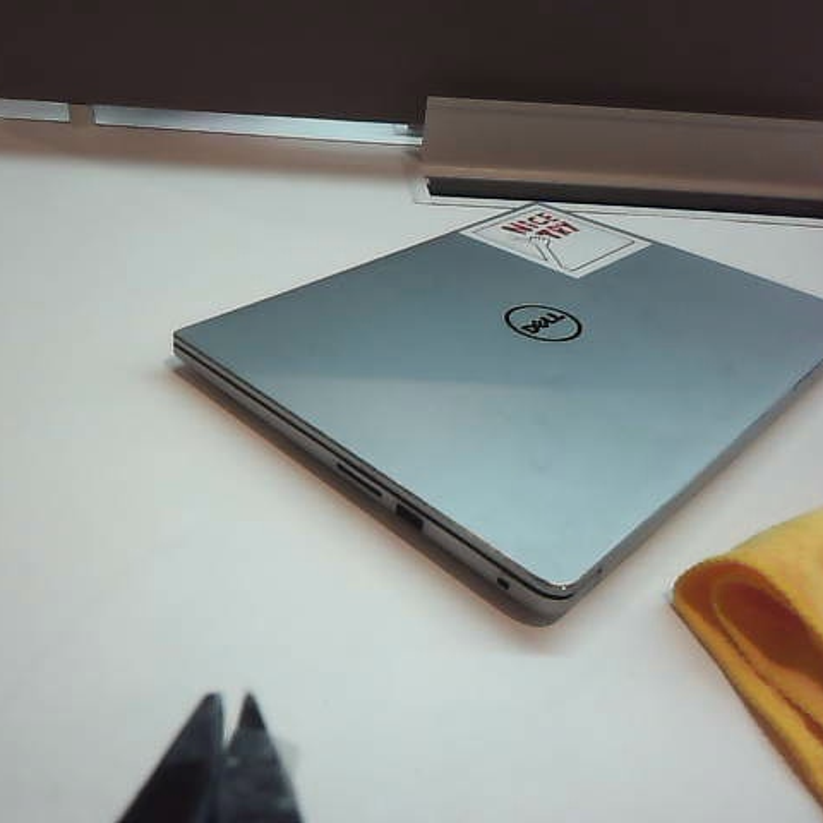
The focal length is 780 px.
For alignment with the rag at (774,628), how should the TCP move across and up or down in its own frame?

right 16.4 centimetres, down 11.0 centimetres

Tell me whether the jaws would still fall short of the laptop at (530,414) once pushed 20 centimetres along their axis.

yes

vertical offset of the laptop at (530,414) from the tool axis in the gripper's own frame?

down 8.7 centimetres

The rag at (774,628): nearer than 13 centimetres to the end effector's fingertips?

no

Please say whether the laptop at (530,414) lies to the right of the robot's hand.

yes

